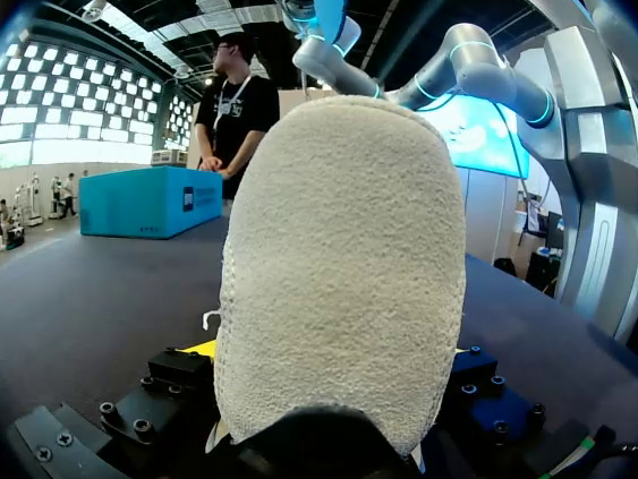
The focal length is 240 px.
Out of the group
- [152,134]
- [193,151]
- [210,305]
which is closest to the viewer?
[210,305]

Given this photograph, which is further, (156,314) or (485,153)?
(485,153)

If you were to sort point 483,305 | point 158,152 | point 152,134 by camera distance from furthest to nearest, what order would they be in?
point 152,134 > point 158,152 > point 483,305

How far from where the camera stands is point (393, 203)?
0.178ft

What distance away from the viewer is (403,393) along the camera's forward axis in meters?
0.045

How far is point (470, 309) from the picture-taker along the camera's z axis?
213mm

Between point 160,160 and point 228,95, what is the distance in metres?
3.404

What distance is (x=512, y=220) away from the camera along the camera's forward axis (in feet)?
7.273

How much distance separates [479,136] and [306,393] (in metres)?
2.078

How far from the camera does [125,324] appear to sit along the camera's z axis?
0.139 m

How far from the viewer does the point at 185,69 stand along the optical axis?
4126 millimetres

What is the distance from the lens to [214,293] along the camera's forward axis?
8.70 inches

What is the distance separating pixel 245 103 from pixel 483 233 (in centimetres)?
261.4

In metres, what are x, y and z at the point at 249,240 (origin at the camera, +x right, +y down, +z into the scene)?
(-0.017, 0.000, 0.058)

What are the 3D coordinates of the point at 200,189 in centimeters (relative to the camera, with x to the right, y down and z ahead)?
(-30.4, -12.9, 55.0)

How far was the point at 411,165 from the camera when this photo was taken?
0.185ft

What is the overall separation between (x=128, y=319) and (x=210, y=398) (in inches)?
5.91

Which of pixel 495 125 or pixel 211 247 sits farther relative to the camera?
pixel 495 125

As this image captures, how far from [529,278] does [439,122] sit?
179.4cm

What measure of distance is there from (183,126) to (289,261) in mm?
6864

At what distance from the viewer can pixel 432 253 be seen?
53mm

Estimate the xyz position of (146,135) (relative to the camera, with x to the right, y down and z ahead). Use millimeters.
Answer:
(-4372, -2674, 4494)

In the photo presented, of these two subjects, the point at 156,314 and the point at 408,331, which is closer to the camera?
the point at 408,331
